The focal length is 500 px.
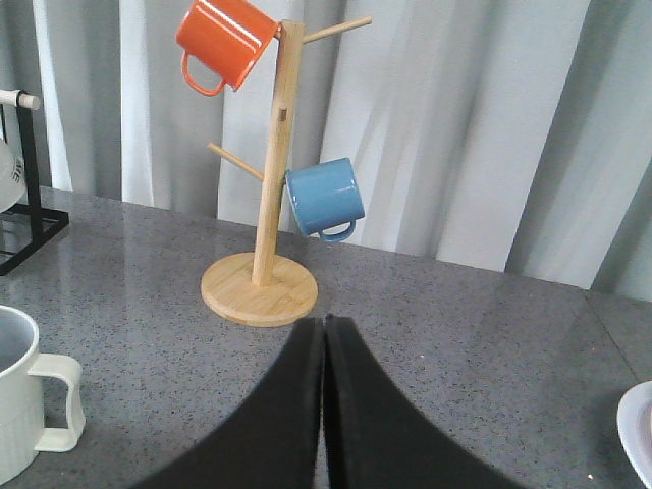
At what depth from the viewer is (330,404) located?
3.76 inches

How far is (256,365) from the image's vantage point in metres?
0.468

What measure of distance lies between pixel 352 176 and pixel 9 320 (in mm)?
309

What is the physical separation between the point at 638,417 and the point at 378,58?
443 mm

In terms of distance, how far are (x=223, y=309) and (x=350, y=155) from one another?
25.8cm

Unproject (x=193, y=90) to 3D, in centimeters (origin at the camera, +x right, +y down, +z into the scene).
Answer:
(-18.4, -19.4, 67.4)

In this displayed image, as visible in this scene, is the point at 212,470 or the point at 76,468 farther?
the point at 76,468

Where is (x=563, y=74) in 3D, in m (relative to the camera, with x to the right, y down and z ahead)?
(0.262, -0.178, 0.564)

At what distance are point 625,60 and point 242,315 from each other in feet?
1.654

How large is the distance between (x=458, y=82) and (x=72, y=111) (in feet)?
1.643

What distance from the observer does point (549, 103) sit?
22.77 inches

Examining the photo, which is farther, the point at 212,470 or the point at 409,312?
the point at 409,312

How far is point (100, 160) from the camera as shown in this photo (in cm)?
71.7

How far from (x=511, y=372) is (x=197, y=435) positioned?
1.039ft

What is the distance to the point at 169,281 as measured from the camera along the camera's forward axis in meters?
0.559

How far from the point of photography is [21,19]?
64.4 centimetres

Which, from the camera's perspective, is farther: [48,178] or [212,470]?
[48,178]

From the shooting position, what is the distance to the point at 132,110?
65.0cm

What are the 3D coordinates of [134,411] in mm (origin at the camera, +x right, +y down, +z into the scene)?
(-156, 142, 403)

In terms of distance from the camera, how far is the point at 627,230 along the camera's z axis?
2.240ft

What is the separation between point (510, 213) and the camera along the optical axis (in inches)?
25.58

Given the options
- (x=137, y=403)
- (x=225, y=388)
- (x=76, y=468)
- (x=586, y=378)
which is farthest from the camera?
(x=586, y=378)

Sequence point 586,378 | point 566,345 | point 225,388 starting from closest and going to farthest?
point 225,388
point 586,378
point 566,345
